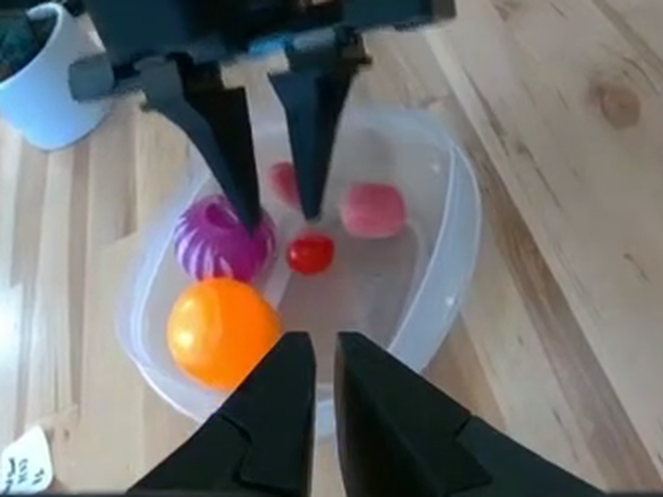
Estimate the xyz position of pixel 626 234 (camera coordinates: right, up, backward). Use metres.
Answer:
(0.125, 0.006, -0.287)

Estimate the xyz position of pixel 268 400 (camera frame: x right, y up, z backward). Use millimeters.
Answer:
(-8, -18, -77)

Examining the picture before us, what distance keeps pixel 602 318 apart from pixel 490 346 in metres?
0.045

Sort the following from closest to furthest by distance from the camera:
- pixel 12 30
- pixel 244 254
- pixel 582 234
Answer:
1. pixel 582 234
2. pixel 244 254
3. pixel 12 30

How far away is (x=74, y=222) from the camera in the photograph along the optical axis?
0.451 meters

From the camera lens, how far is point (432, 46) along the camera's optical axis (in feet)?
1.306

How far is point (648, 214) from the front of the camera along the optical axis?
28.9cm

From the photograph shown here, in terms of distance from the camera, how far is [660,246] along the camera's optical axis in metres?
0.279

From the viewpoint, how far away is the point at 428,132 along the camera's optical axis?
349 mm

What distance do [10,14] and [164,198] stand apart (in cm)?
18.0

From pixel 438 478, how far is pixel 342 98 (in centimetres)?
25.4

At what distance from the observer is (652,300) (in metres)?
0.268

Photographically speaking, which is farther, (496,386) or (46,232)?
(46,232)

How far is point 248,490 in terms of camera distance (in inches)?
2.28

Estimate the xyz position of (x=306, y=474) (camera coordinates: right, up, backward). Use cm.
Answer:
(-0.3, -2.3, -6.6)

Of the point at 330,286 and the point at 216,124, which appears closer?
the point at 216,124

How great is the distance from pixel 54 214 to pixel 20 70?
0.380 ft

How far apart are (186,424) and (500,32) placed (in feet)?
0.915

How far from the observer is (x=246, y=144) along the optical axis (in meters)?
0.313

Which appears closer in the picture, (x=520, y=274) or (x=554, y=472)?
(x=554, y=472)

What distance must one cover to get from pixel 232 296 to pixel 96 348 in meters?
0.123

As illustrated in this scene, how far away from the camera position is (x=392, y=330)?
1.003ft

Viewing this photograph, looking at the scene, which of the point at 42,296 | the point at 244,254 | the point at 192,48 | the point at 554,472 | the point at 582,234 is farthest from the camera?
the point at 42,296
